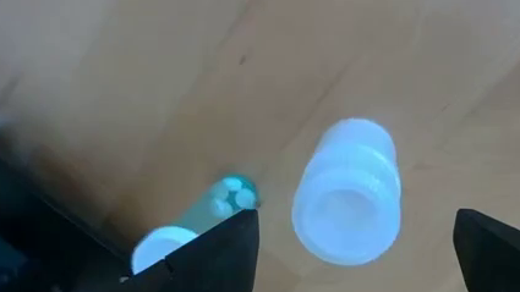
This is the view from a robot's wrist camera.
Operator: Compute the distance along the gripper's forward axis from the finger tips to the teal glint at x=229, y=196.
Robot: 6.2cm
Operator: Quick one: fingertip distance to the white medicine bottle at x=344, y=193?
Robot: 1.1cm
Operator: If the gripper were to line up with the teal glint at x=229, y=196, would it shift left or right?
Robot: left
